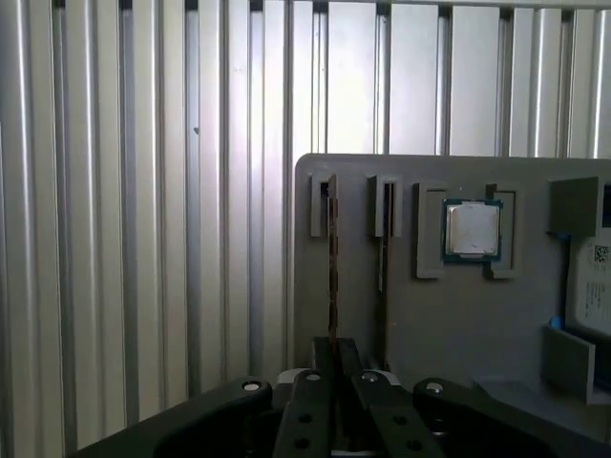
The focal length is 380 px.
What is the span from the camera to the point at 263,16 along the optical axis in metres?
0.23

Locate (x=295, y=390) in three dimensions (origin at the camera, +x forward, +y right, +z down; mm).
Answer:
(107, -3, 45)

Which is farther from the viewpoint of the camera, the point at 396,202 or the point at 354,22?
the point at 354,22

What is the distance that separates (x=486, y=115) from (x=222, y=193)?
173 mm

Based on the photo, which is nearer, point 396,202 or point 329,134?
point 396,202

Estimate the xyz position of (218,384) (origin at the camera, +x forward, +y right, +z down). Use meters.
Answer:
(0.242, -0.057, 0.097)

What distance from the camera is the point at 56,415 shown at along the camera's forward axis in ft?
0.79

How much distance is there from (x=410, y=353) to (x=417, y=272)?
54 mm

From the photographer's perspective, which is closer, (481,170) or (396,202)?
(396,202)

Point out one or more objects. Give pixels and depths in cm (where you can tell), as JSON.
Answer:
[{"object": "processor", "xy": [470, 230], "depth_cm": 22.3}, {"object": "ram", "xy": [331, 259]}]

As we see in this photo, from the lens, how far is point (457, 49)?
236 mm

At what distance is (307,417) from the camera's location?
93 mm

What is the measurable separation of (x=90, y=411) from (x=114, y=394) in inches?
0.75

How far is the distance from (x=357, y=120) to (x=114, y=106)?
15.0cm

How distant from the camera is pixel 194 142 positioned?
0.765ft

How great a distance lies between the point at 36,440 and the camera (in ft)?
0.79

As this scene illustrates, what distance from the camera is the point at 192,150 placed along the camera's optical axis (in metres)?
0.23

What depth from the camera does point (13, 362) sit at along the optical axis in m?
0.24
